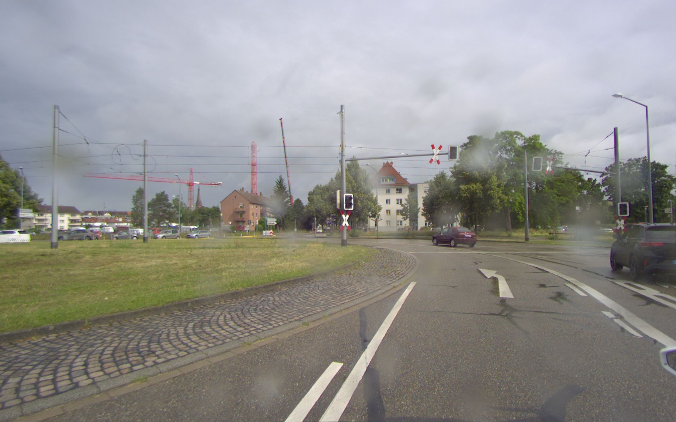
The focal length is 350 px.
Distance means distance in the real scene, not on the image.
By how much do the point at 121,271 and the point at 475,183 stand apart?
36.0 meters

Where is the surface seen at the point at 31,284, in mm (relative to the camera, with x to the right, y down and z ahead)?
(-6230, 1368, 6976)

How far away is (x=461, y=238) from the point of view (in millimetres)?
23819

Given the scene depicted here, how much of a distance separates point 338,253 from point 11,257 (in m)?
10.7

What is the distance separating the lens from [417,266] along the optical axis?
1143cm

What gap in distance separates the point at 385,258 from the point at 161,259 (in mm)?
7768

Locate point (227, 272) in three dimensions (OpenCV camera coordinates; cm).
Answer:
(-289, 144, 889)

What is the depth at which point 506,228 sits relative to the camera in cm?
4856

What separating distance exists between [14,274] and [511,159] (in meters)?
45.9

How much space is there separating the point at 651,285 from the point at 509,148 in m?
38.9

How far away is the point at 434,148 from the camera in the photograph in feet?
75.9

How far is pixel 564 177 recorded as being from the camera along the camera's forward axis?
5082cm

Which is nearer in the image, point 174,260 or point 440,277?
point 440,277

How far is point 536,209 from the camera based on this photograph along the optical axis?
5049cm

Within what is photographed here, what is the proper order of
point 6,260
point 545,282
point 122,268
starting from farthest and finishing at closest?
point 6,260
point 122,268
point 545,282

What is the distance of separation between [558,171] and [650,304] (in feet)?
172

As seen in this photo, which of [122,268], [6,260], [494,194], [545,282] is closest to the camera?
[545,282]

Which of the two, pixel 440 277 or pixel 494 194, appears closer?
pixel 440 277

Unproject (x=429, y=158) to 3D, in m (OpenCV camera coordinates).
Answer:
(5.91, -3.52, 23.16)

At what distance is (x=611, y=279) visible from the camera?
8999mm

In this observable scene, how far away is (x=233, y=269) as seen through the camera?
31.1 feet

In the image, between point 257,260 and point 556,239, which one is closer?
point 257,260

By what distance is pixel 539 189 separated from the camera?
164 feet
